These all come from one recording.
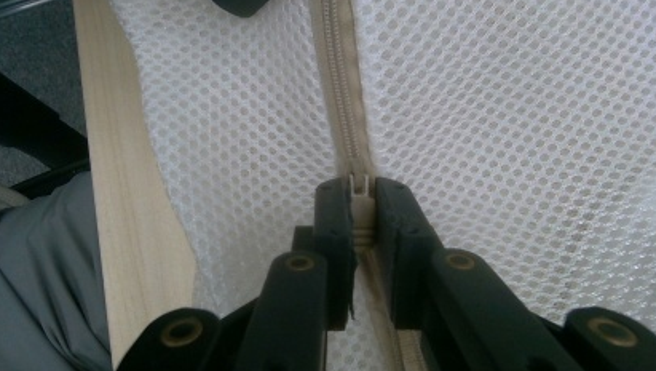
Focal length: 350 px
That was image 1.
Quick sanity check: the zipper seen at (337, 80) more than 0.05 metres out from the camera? yes
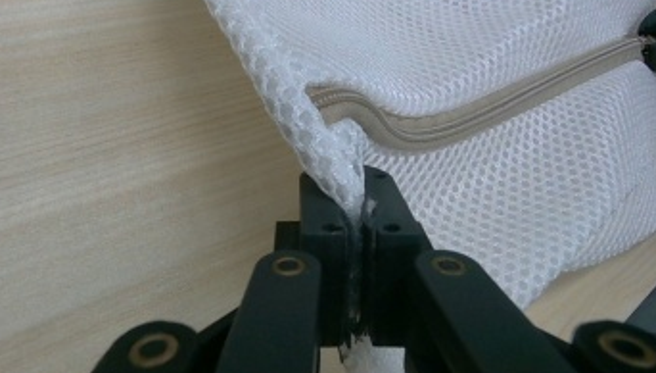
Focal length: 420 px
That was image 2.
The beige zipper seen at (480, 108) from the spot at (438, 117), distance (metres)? 0.023
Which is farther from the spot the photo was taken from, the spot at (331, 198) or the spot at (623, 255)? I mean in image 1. spot at (623, 255)
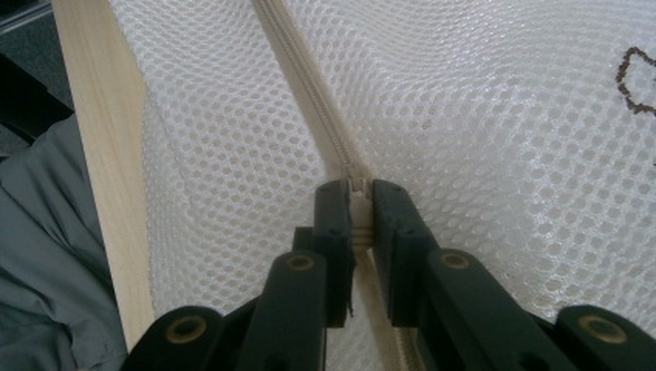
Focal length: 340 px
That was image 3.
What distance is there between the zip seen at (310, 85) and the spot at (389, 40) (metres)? 0.034
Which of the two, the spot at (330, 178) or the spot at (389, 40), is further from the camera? spot at (389, 40)
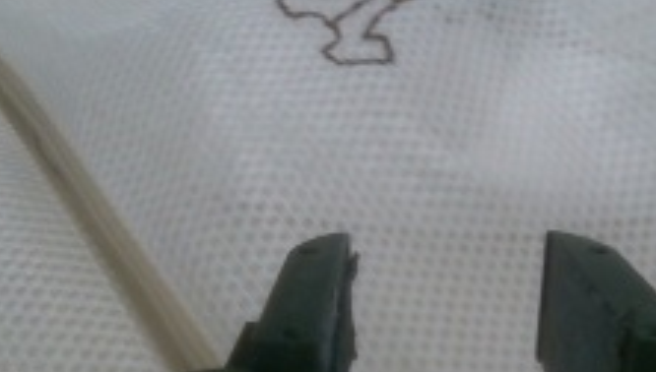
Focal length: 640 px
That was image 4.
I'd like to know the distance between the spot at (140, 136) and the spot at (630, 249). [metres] 0.152
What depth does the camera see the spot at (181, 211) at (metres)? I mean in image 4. 0.191
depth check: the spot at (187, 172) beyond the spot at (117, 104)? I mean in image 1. no
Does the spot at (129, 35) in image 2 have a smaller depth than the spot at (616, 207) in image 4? yes
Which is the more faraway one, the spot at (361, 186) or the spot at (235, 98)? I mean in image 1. spot at (235, 98)
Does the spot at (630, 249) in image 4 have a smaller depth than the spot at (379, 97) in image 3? no
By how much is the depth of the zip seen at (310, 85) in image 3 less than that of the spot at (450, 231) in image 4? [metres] 0.072
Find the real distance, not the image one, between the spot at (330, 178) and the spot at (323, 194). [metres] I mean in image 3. 0.010
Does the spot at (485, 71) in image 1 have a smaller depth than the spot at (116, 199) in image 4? yes
